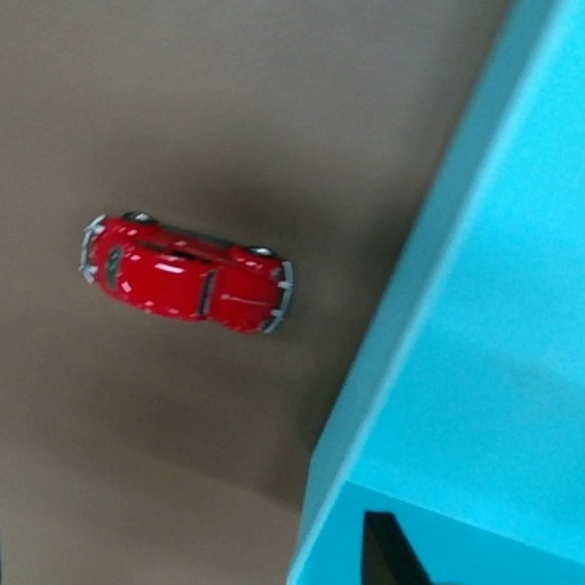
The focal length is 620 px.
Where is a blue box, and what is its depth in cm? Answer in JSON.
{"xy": [533, 407], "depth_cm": 35.4}
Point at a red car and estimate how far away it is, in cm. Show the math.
Pixel: (171, 271)
Edges: (82, 244), (288, 303)
Span in the image = √((288 - 82)² + (303 - 244)²) = 214 px
Real span ≈ 11.9 cm
Depth = focal length × real span / span in the image = 620 × 11.9 / 214 = 34.5 cm
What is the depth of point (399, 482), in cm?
38.3
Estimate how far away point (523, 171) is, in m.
0.310
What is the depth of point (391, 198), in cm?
32.4
